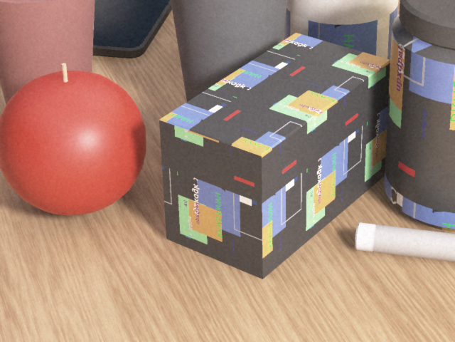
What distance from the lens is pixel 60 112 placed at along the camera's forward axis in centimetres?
65.5

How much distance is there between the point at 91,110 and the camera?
0.658 metres

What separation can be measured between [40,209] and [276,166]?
0.147m

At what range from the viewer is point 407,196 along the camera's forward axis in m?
0.675

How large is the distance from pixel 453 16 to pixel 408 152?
0.081 metres

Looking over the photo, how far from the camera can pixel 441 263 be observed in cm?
65.1

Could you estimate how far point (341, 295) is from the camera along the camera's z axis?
63.0 centimetres

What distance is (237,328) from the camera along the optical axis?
609 mm

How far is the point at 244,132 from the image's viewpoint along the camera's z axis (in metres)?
0.623

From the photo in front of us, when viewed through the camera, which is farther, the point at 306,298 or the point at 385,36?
the point at 385,36

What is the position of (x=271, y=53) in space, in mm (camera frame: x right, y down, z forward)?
(25, -66, 698)

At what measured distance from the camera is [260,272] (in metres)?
0.641

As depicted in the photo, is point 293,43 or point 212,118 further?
point 293,43

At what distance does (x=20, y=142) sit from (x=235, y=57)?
0.476ft

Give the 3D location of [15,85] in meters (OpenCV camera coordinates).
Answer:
(-0.129, -0.052, 0.760)

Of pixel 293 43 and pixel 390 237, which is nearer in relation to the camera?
pixel 390 237

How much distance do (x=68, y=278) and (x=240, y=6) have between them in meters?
0.186
